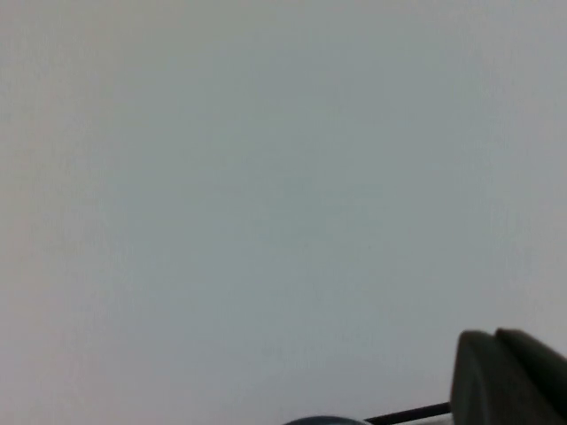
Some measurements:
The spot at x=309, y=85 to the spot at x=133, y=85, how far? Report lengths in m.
roughly 0.113m
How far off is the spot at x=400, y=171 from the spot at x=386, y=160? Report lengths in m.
roughly 0.012m
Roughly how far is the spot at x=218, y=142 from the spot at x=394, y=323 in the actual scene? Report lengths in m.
roughly 0.165m
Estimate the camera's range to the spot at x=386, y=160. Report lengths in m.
roughly 0.351m
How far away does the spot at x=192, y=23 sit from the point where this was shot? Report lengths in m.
roughly 0.347m
